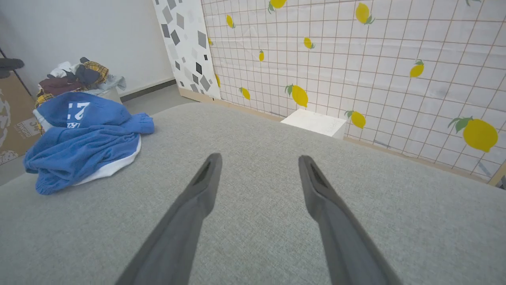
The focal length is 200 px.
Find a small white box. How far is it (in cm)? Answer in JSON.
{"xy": [316, 120], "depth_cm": 78.9}
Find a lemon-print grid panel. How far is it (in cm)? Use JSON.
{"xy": [356, 67], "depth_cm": 65.4}
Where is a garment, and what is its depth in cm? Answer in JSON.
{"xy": [83, 138], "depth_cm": 26.3}
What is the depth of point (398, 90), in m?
0.604
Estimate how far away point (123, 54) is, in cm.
157.1
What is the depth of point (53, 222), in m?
0.213
